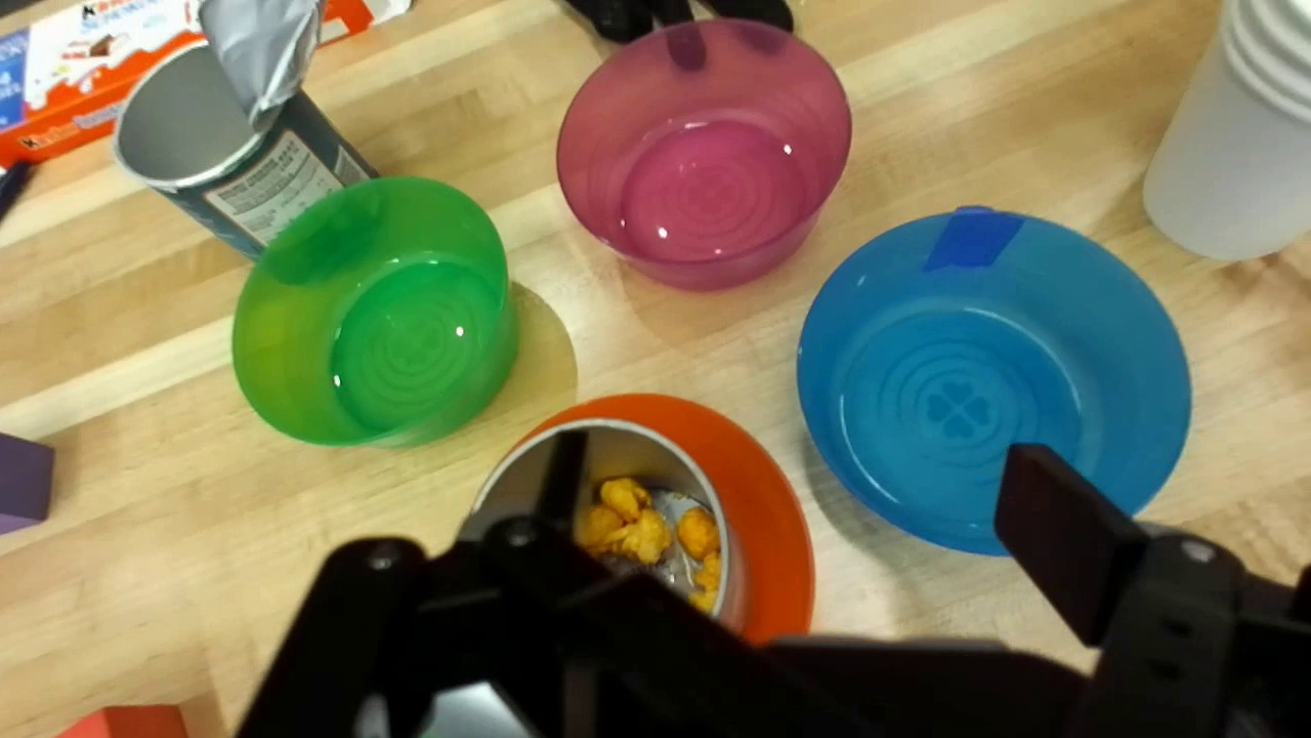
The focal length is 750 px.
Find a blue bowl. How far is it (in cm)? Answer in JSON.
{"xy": [954, 390], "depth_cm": 28.9}
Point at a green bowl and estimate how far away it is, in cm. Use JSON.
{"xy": [410, 337], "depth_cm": 34.8}
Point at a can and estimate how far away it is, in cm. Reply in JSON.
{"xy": [605, 450], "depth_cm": 24.7}
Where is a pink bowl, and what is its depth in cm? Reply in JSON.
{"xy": [708, 164], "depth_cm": 35.4}
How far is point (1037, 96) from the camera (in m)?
0.345
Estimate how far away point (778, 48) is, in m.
0.323
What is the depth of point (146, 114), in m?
0.320
